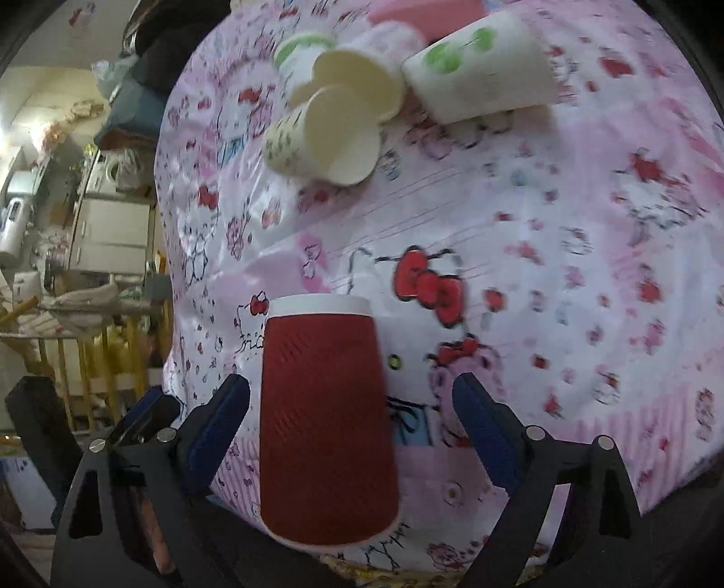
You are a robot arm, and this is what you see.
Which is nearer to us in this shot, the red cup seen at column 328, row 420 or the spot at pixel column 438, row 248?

red cup seen at column 328, row 420

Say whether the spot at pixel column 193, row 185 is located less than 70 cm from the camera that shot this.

yes

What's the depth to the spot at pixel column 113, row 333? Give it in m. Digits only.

1.371

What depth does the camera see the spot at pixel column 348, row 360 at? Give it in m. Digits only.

0.128

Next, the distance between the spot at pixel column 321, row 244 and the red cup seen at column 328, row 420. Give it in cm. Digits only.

14.0

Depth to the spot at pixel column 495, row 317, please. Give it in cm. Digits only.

13.2

